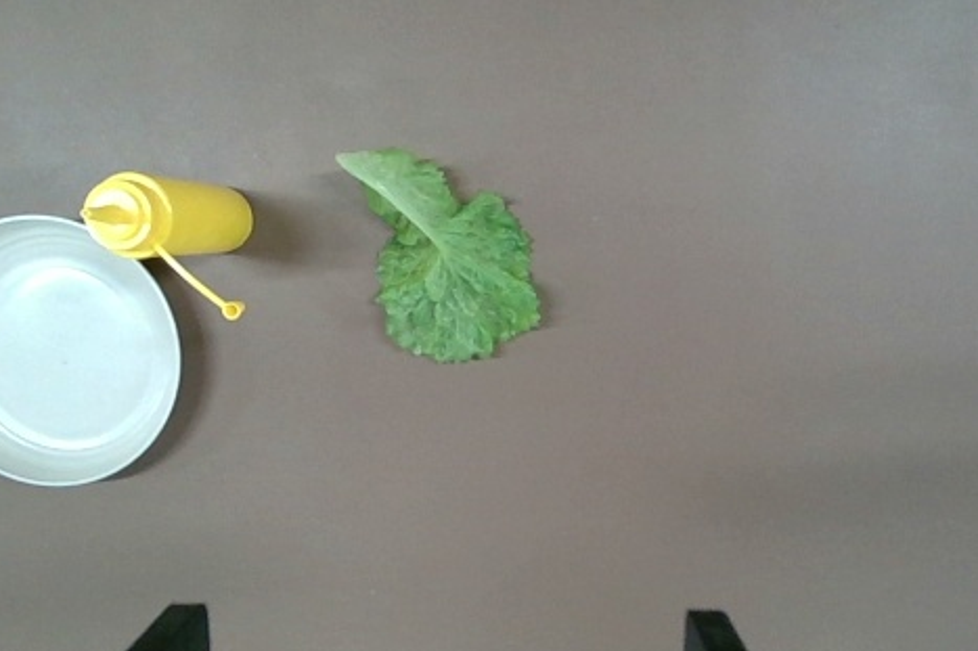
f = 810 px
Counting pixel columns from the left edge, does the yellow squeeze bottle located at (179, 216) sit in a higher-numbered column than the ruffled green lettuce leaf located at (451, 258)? no
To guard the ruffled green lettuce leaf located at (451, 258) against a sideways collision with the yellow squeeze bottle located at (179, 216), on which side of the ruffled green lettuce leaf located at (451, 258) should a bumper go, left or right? left
